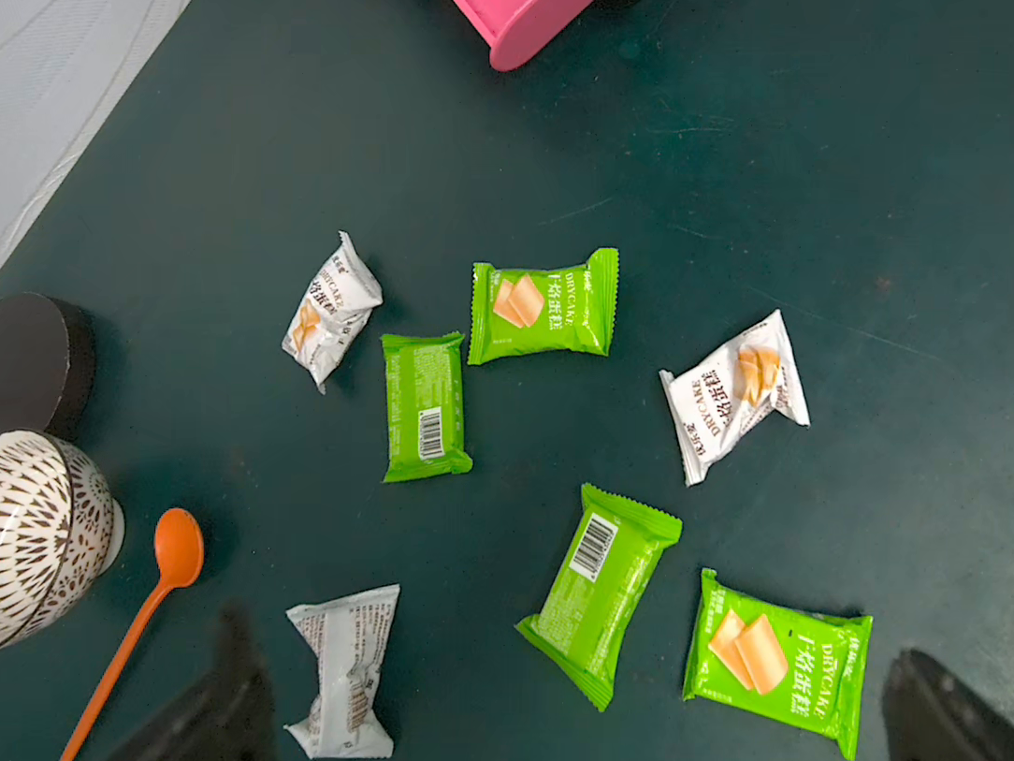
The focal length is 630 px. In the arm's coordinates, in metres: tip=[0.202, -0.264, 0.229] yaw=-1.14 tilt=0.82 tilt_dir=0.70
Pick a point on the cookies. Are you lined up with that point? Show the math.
Cookies: at (541, 309)
Where the gripper would land if it went straight down: (706, 589)
Error right in the image ≈ -0.076 m
Error up in the image ≈ 0.130 m
Image right, in the arm's axes = (cos(yaw), sin(yaw)) = (cos(-1.14), sin(-1.14)) = (0.418, -0.909)
Image up, in the arm's axes = (-sin(yaw), cos(yaw)) = (0.909, 0.418)
Move = error right × image right + error up × image up = -0.076 × (0.418, -0.909) + 0.130 × (0.909, 0.418) = (0.086, 0.123) m
New position = tip + move = (0.202, -0.264) + (0.086, 0.123) = (0.288, -0.141) m
Length of the move = √(0.086² + 0.123²) = 0.150 m
Lined up (within 0.02 m)? 0.150 ≥ 0.02, so no
